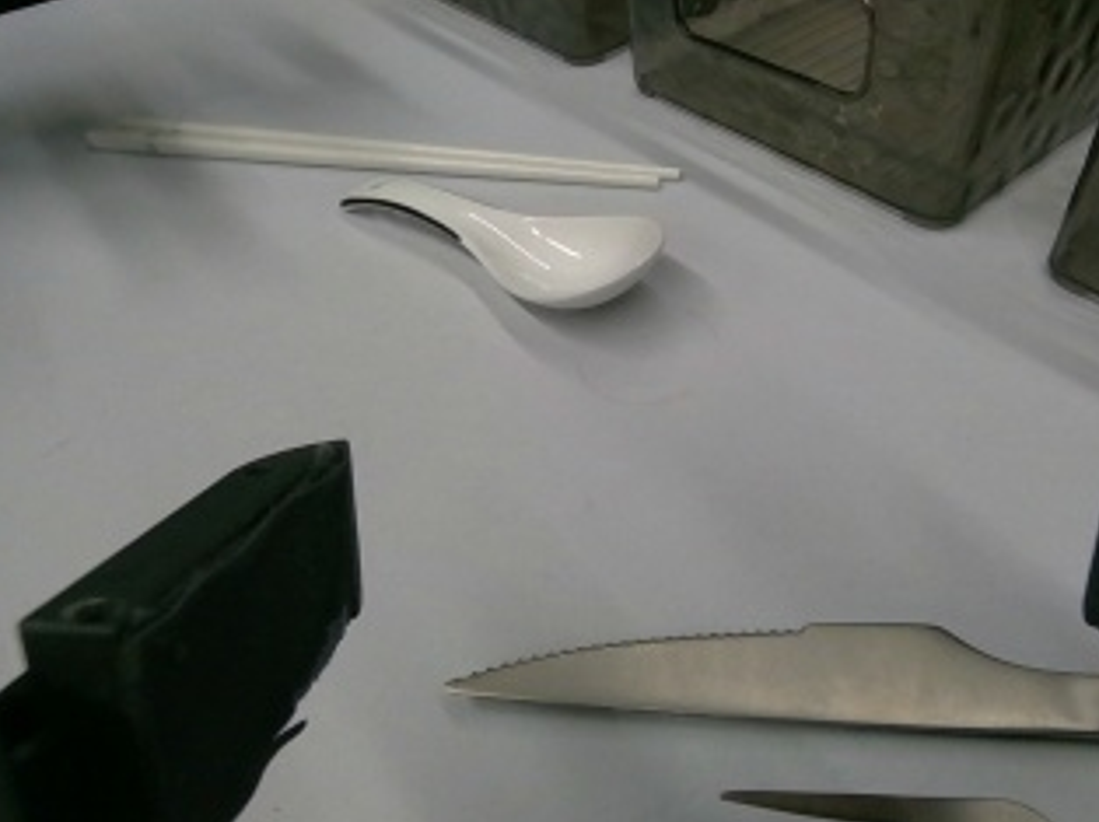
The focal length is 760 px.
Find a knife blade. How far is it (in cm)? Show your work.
Location: (831, 676)
Endpoints: (818, 722), (822, 624)
Apparent span = √((822 - 818)² + (722 - 624)²) = 98 px
Real span ≈ 1.9 cm
Distance from the camera = focal length · real span / apparent span = 760 · 1.9 / 98 = 14.7 cm
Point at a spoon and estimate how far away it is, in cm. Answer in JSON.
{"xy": [540, 243], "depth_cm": 22.7}
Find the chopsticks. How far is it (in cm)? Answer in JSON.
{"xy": [393, 155], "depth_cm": 29.4}
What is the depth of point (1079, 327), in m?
0.202
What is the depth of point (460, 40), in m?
0.360
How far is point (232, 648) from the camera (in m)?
0.064
